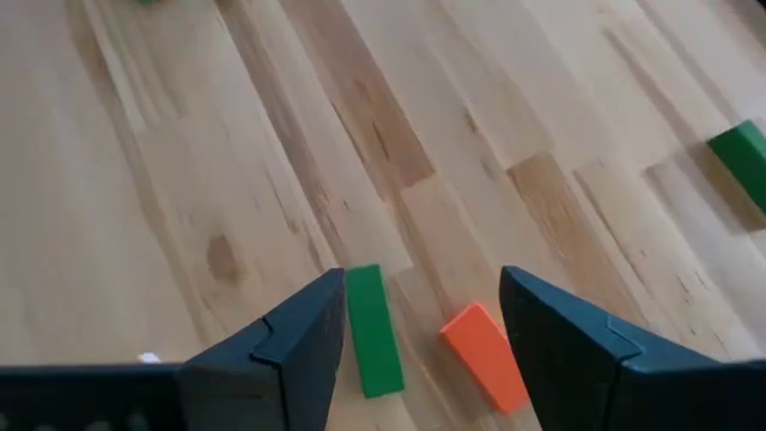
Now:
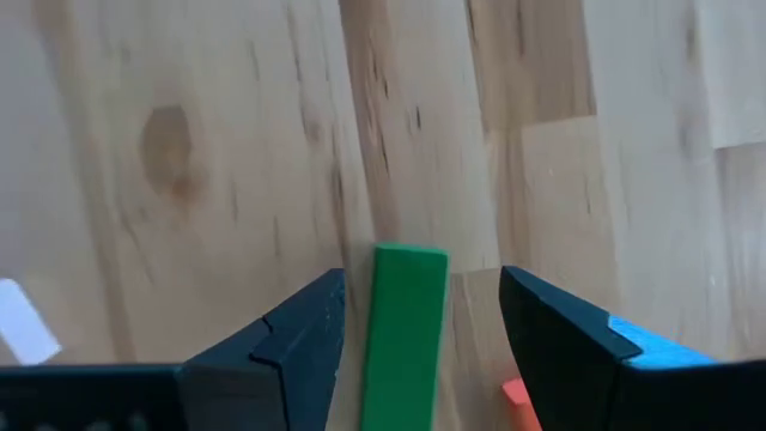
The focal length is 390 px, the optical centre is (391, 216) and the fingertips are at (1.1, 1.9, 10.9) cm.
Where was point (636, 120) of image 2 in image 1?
[458, 169]
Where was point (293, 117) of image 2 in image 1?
[282, 223]
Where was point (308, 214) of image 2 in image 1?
[302, 270]
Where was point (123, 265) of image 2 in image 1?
[209, 326]
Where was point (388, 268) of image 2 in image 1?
[350, 280]
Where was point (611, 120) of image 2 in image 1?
[445, 172]
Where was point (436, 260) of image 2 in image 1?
[375, 268]
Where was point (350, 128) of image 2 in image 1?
[312, 219]
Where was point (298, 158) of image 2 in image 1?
[290, 242]
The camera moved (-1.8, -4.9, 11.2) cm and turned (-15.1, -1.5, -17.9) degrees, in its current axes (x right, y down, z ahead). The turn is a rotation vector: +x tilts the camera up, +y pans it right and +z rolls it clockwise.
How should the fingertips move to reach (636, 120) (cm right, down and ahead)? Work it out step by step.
Same point in image 1: (458, 169)
Lens distortion: small
With the camera's turn undone = (458, 169) rotated by (15.1, 1.5, 17.9) degrees = (502, 87)
Parallax in x = 502 − 636 = -134 px
Pixels from centre = 502 − 391 = 111 px
Depth = (focal length × move right − pixels from centre × move ahead) / parallax = (390 × (-1.8) − 111 × 11.2) / (-134) = (-702 − 1243.2) / (-134) = -1945.2 / (-134) = 14.5 cm
Right of the camera = (x − centre x) × depth / focal length = (636 − 391) × 14.5 / 390 = 9.1 cm
Down from the camera = (y − centre y) × depth / focal length = (120 − 216) × 14.5 / 390 = -3.6 cm
Offset = (right, down, depth) − fingertips = (9.1, -3.6, 14.5) − (1.1, 1.9, 10.9) = (8.0, -5.5, 3.6) cm
If I closed now, would that point be between the fingertips? no
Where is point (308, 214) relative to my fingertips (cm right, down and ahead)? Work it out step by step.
Same point in image 1: (302, 270)
Lens distortion: small
With the camera's turn undone = (302, 270) rotated by (15.1, 1.5, 17.9) degrees = (316, 140)
Parallax in y = 140 − 214 = -74 px
Pixels from centre = 140 − 216 = -76 px
Depth = (focal length × move down − pixels from centre × move ahead) / parallax = (390 × (-4.9) − (-76) × 11.2) / (-74) = (-1911 − (-851.2)) / (-74) = -1059.8 / (-74) = 14.3 cm
Right of the camera = (x − centre x) × depth / focal length = (308 − 391) × 14.3 / 390 = -3.0 cm
Down from the camera = (y − centre y) × depth / focal length = (214 − 216) × 14.3 / 390 = -0.1 cm
Offset = (right, down, depth) − fingertips = (-3.0, -0.1, 14.3) − (1.1, 1.9, 10.9) = (-4.1, -2.0, 3.4) cm
If I closed now, would that point be between the fingertips? no
